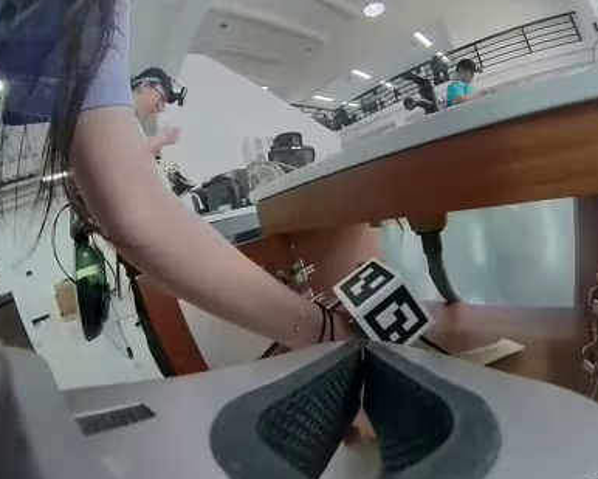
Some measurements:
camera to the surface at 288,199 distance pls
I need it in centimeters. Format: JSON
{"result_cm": 41}

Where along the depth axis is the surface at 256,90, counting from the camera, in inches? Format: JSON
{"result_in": 170}

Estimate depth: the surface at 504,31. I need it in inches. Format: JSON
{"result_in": 106}

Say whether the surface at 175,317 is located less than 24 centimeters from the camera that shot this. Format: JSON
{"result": false}

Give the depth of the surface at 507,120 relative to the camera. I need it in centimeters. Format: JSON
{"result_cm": 13}

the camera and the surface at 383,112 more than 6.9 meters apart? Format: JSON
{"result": false}

